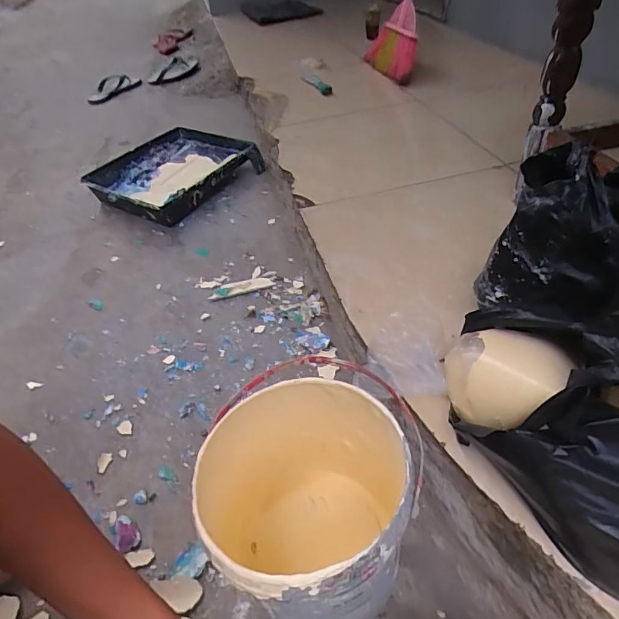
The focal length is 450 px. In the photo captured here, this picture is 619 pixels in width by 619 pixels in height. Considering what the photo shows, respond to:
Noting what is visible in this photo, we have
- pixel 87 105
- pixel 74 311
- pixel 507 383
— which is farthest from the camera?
pixel 87 105

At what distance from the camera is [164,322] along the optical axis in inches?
32.08

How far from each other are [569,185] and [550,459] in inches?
8.76

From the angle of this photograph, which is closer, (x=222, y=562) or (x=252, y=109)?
(x=222, y=562)

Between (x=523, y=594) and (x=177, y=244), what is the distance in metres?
0.87

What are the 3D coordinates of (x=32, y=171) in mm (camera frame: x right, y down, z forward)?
(-789, -393, 1288)

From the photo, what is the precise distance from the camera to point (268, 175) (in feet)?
3.83

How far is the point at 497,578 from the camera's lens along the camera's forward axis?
448 millimetres

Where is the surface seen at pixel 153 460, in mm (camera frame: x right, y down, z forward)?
(-208, 202, 604)

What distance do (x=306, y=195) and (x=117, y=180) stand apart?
0.61m

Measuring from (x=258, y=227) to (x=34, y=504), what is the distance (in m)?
0.77

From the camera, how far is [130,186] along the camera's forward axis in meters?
1.18

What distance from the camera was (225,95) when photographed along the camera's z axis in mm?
1589

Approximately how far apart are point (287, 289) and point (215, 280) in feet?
0.48

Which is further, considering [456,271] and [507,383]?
[456,271]

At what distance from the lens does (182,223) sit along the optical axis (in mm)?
1038

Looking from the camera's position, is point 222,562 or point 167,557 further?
point 167,557

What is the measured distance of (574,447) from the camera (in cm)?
31.6

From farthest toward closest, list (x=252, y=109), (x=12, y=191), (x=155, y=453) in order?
1. (x=252, y=109)
2. (x=12, y=191)
3. (x=155, y=453)

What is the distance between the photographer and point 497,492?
39.1cm

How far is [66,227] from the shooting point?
1074mm

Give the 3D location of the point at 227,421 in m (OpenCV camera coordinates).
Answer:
(-0.074, 0.102, 0.411)

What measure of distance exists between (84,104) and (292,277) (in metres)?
1.27
